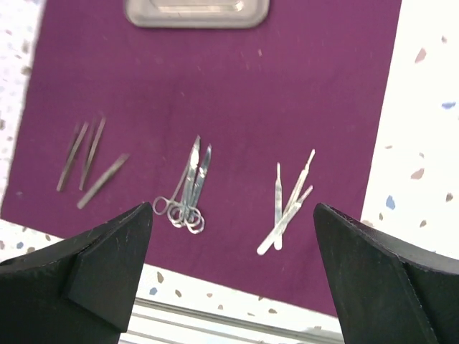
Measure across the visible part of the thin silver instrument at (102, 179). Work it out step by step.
Actual size ≈ 12.5 cm
Endpoints: (77, 207), (127, 154)
Size in pixels = √((127 − 77)² + (207 − 154)²) = 73 px
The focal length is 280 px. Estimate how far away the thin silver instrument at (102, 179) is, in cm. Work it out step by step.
Depth = focal length × actual size / size in pixels = 280 × 12.5 / 73 = 47.9 cm
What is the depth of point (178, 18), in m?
0.446
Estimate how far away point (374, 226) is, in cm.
38.3
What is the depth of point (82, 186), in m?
0.469
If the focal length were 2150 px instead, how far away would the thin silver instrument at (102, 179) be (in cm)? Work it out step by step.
Depth = focal length × actual size / size in pixels = 2150 × 12.5 / 73 = 368.2 cm
